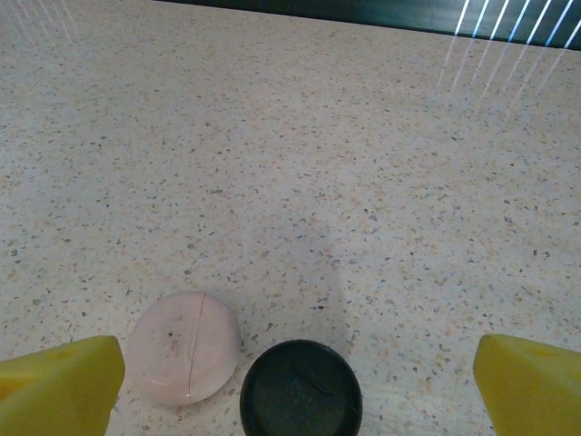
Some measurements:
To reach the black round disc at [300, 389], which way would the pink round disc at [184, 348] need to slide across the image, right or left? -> right
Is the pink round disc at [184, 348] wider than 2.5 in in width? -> no
